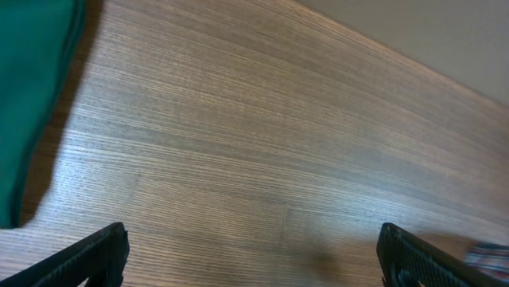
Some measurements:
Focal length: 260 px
Estimate how much forward motion is left before the fingertips draw even with the green fabric at (41, 23).
0.162 metres
Which direction and how far sideways to align the fingertips with the green fabric at (41, 23)?
0.176 metres to the left
